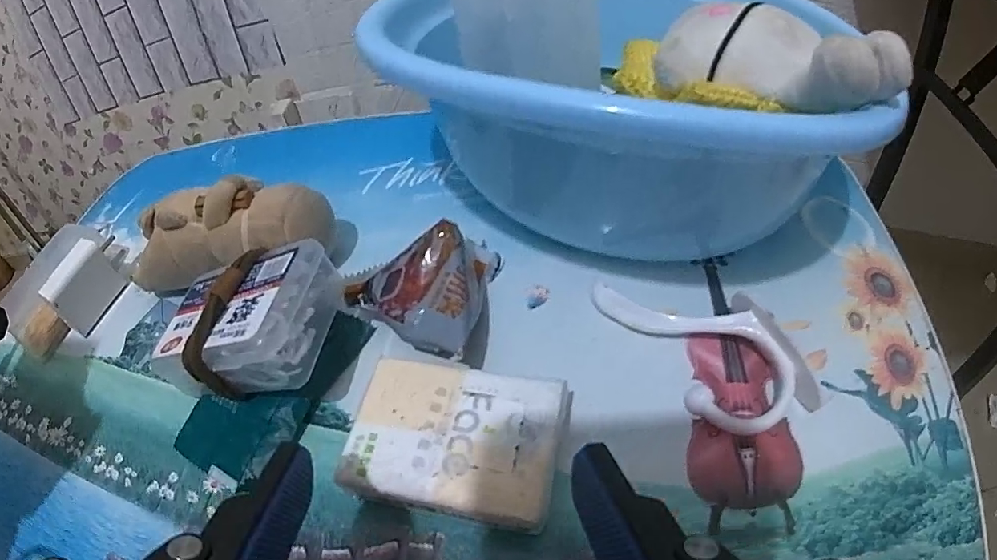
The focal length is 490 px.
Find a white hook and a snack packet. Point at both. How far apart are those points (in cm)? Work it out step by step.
White hook: pixel (732, 324), depth ≈ 15.7 cm
Snack packet: pixel (433, 285), depth ≈ 17.3 cm
Offset across the image ≈ 11.0 cm
Depth offset = 17.3 - 15.7 = 1.6 cm
Total distance = √(offset across the image² + depth offset²) = √(11.0² + 1.6²) = 11.1 cm
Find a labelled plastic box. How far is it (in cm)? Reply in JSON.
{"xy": [260, 325], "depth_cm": 14.7}
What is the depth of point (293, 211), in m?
0.197
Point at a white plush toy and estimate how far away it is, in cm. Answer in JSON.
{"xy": [753, 53], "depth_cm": 12.4}
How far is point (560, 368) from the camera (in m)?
0.174
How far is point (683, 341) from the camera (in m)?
0.171
